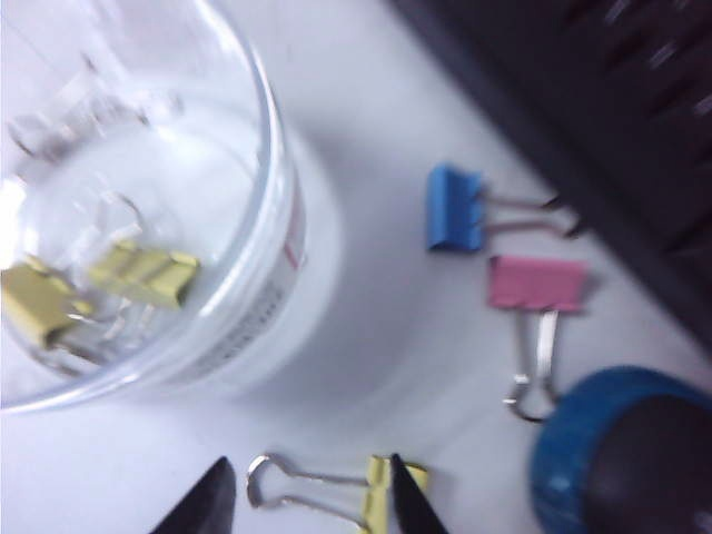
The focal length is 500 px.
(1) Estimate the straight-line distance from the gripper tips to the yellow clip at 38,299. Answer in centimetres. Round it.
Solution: About 10 centimetres
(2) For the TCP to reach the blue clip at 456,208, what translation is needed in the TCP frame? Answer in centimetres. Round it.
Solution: 4 centimetres to the right, then 1 centimetre up, then 8 centimetres forward
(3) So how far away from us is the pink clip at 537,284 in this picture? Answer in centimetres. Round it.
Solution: About 15 centimetres
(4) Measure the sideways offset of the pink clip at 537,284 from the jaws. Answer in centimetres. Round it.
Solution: 6 centimetres to the right
